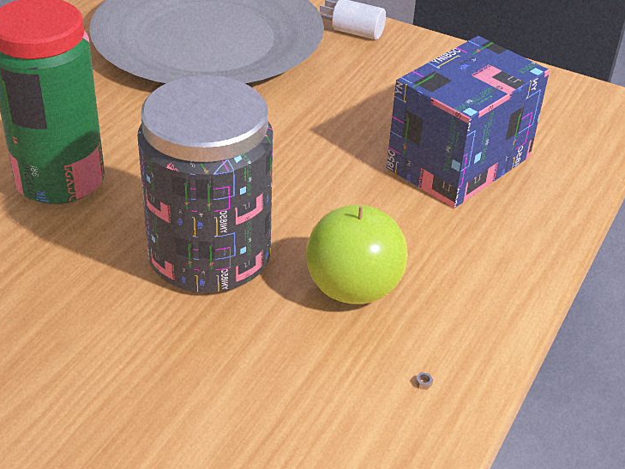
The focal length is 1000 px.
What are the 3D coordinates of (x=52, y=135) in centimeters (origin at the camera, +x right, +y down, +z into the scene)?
(-18.5, -7.0, 70.8)

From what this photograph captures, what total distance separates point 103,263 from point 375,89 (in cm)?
31.7

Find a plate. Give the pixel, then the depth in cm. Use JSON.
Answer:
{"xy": [207, 27], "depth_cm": 95.9}

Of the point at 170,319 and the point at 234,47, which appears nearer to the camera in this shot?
the point at 170,319

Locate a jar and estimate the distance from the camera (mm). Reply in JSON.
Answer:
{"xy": [46, 99], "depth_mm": 688}

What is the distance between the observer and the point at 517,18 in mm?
2037

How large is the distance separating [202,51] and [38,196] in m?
0.253

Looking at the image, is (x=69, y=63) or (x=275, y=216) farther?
(x=275, y=216)

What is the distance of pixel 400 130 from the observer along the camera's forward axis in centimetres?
77.3

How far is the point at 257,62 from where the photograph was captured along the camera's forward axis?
2.992 ft

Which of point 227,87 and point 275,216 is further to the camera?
point 275,216

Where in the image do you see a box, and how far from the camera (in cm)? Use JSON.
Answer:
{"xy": [465, 119], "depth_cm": 71.9}

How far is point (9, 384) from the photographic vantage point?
0.621 m

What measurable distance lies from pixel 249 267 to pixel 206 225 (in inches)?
2.14

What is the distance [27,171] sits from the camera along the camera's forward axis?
73.1cm

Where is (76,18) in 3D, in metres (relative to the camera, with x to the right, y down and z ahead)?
(-0.163, -0.149, 0.685)

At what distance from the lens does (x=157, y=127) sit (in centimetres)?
61.6

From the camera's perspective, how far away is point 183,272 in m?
0.672

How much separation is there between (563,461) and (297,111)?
1.079m

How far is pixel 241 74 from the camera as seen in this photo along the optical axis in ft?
2.899
